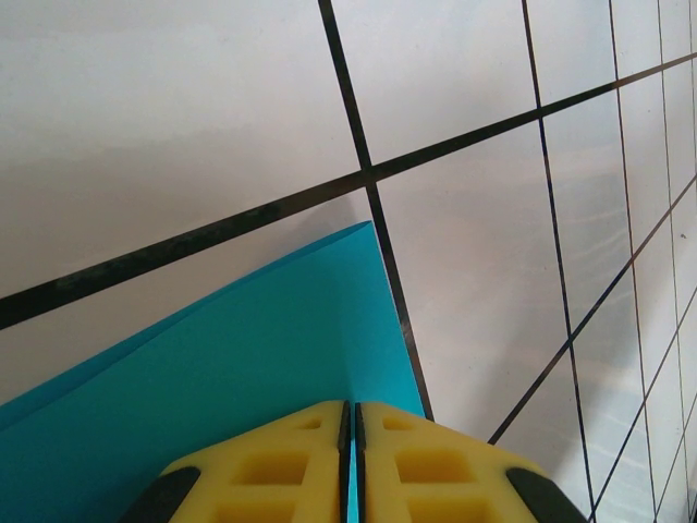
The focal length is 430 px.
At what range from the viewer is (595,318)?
0.214 metres

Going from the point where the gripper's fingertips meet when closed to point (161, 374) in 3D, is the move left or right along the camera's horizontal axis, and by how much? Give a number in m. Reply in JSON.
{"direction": "left", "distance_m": 0.031}

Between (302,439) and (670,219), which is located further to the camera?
(670,219)

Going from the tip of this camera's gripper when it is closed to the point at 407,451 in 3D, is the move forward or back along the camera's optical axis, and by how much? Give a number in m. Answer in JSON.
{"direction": "back", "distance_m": 0.024}

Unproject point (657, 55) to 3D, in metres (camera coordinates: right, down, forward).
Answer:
(0.203, -0.137, 0.279)

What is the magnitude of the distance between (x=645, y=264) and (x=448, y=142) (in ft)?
0.724

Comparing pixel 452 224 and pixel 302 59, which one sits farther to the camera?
pixel 452 224

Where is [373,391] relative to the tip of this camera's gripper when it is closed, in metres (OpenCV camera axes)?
(0.005, -0.004, 0.008)

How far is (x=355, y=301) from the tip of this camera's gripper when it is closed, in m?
0.026

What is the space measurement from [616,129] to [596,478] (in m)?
0.185

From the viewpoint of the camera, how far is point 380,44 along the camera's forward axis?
0.106 m

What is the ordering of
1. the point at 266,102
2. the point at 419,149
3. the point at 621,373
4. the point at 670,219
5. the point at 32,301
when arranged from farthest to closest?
the point at 670,219 > the point at 621,373 > the point at 419,149 > the point at 266,102 > the point at 32,301

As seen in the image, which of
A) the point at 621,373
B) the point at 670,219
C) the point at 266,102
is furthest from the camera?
the point at 670,219

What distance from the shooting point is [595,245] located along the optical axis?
0.211m

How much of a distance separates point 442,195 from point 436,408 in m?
0.062

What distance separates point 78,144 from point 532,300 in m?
0.154

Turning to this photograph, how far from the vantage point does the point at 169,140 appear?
72 millimetres

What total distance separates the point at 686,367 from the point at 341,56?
0.427 metres

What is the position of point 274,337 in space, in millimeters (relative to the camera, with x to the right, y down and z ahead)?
(-14, 14, 84)

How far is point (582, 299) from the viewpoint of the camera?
20.0cm

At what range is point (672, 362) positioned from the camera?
1.089 ft

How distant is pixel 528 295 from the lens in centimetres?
16.3

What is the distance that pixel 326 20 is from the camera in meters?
0.094

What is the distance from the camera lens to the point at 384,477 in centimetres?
6.1

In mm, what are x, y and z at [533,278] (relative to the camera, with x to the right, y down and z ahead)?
(72, 6, 166)

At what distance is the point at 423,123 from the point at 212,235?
6.9cm

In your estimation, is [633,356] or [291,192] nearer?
[291,192]
